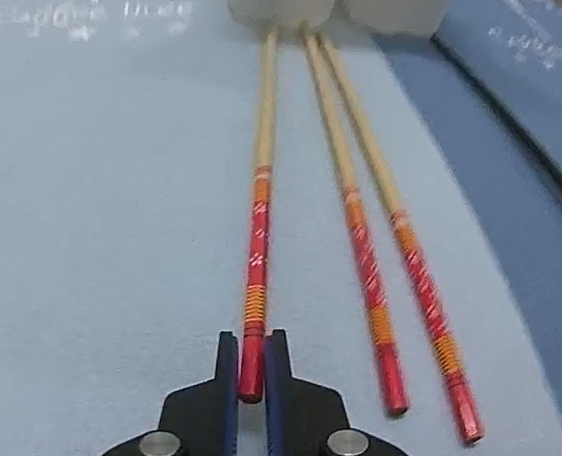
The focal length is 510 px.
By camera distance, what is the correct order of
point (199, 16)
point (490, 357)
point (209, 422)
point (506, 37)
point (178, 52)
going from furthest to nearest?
1. point (506, 37)
2. point (199, 16)
3. point (178, 52)
4. point (490, 357)
5. point (209, 422)

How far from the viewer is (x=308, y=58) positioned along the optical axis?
0.264m

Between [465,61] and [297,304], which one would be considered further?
[465,61]

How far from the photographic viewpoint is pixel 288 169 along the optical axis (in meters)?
0.202

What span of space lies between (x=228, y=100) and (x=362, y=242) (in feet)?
0.324

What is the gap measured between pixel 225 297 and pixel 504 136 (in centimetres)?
17.1

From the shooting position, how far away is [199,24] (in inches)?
10.92

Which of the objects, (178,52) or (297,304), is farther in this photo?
(178,52)

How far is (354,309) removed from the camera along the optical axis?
16.1cm

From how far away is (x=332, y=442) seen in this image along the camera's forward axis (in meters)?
0.078

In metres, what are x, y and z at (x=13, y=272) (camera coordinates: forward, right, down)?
(0.152, -0.089, 0.016)

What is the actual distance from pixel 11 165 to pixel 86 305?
0.079m

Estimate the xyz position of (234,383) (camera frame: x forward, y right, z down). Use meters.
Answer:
(0.101, -0.009, 0.032)

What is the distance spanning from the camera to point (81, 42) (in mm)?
254

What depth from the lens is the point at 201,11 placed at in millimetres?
289

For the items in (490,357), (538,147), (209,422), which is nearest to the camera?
(209,422)

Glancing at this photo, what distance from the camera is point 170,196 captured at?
0.602 feet

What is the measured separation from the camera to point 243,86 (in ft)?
0.782

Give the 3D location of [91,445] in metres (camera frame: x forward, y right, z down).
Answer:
(0.120, -0.050, 0.059)

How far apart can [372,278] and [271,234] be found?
0.128 feet

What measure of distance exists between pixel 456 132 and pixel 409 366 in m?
0.133

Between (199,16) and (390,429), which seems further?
(199,16)

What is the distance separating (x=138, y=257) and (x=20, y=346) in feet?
0.163
